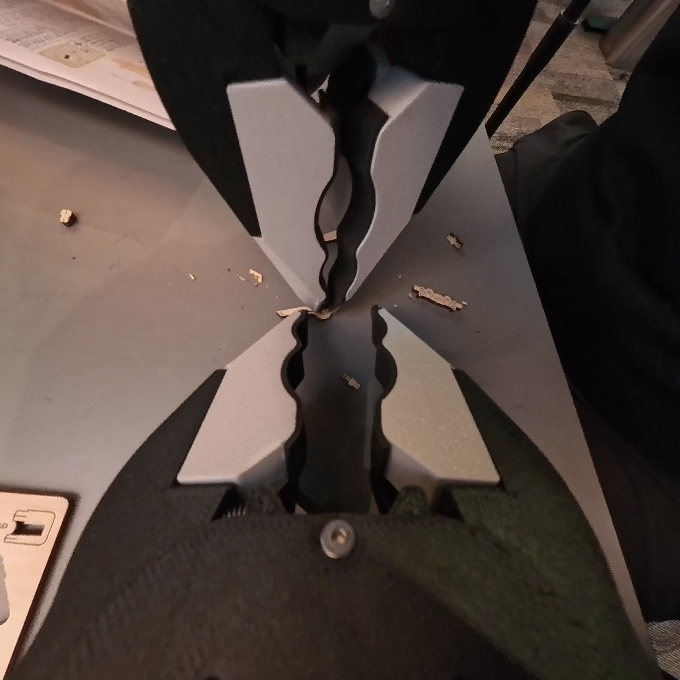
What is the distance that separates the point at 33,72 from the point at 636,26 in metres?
2.669

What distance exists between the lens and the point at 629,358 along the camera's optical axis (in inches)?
6.82

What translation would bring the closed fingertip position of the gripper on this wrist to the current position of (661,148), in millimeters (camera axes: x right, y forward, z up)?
(174, 3, 88)

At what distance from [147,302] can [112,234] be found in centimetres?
4.3

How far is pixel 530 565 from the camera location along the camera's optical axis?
4.9 centimetres

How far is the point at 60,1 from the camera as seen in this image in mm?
162

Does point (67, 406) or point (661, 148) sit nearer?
point (67, 406)

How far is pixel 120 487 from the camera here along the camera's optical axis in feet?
0.199

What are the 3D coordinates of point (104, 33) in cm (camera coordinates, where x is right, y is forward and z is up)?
(-13.3, 16.2, 17.4)

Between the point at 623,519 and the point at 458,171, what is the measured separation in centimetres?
25.6

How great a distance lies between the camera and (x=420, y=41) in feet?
0.219

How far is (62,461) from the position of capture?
120 millimetres

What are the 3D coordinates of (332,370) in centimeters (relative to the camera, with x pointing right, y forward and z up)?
(-0.4, 15.3, -1.6)

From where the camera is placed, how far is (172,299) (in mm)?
147

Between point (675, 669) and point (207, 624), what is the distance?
4.643ft

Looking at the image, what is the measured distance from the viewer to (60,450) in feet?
0.396

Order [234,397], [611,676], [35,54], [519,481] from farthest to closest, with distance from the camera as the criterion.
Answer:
[35,54]
[234,397]
[519,481]
[611,676]

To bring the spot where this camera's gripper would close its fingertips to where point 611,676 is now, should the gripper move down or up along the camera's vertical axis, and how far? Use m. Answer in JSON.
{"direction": "down", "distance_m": 0.058}

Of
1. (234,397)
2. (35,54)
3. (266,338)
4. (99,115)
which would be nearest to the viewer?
(234,397)

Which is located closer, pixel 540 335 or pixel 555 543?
pixel 555 543

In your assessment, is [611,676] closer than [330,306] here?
Yes

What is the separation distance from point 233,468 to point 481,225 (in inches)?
8.46

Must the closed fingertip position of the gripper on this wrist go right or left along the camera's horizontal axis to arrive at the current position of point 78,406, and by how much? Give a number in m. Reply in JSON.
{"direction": "left", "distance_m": 0.116}

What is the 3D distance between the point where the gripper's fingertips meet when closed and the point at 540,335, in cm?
13.5

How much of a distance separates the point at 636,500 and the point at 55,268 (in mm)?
356

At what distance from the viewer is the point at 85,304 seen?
13.8 centimetres

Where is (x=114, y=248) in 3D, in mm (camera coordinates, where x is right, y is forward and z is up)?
(-117, 148, 47)
